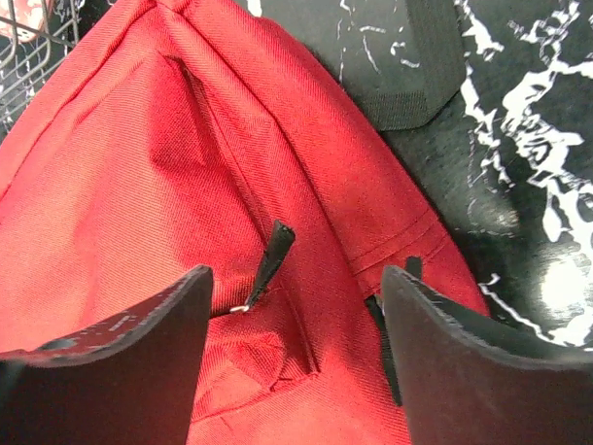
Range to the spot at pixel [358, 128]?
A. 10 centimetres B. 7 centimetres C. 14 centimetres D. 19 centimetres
D

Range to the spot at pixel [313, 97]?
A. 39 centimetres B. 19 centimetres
B

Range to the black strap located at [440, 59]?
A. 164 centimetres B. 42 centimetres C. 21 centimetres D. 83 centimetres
C

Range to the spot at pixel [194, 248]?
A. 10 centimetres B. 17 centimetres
B

